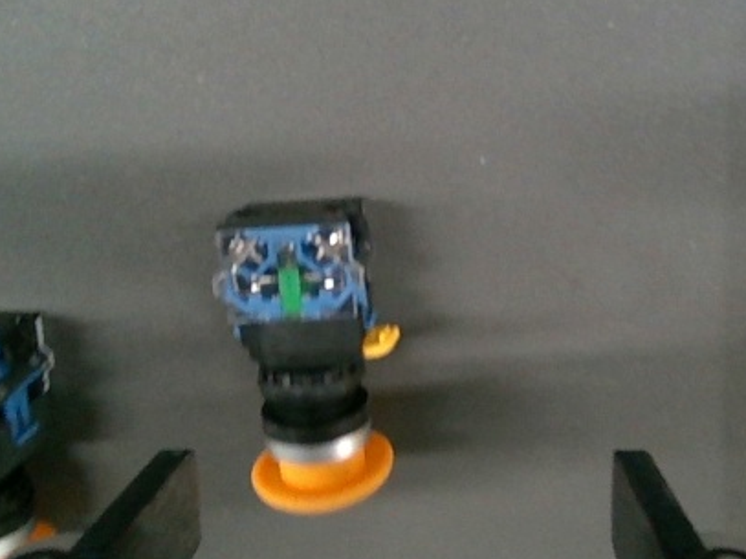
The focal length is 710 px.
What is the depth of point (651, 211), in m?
0.199
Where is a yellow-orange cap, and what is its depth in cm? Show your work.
Location: (319, 488)
Endpoints: (254, 489), (390, 466)
Size in pixels = sqrt((390 - 254)^2 + (489 - 466)^2) = 138 px
Real size ≈ 3.7 cm
Depth = focal length * real size / size in pixels = 710 * 3.7 / 138 = 19.0 cm
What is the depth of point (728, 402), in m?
0.215
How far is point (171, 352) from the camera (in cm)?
21.1
